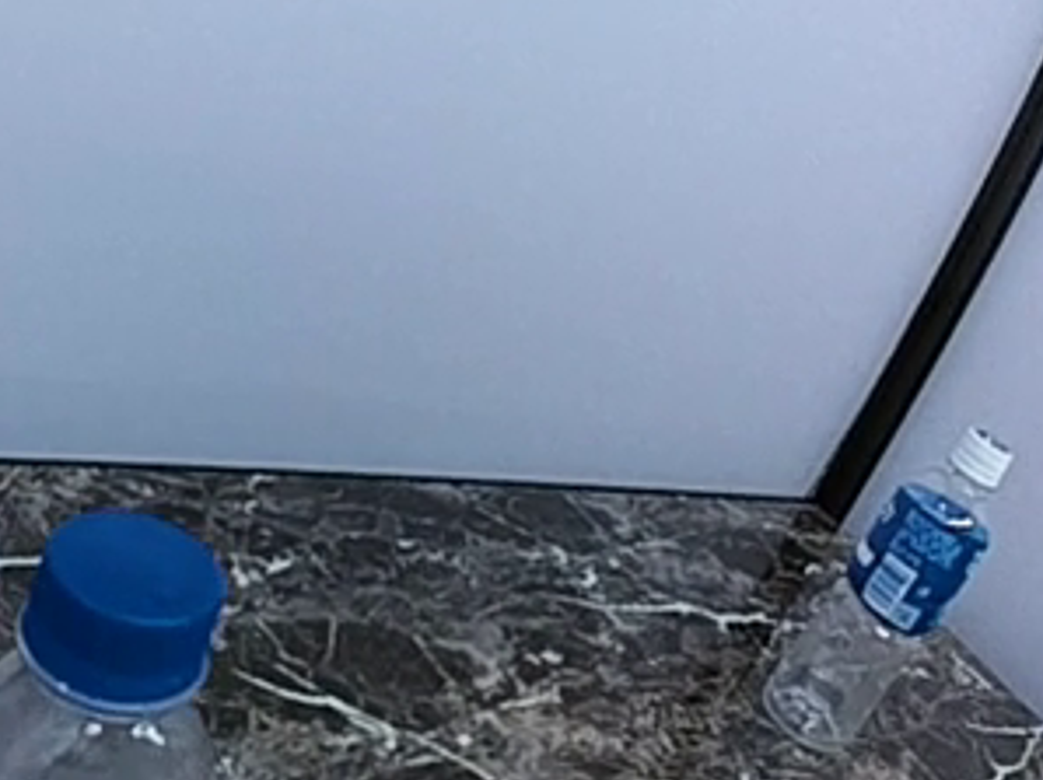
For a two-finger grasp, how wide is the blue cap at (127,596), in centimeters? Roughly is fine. Around 3 cm.
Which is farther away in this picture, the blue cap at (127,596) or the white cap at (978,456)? The white cap.
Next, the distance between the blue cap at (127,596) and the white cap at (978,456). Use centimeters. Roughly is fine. Around 56 cm.
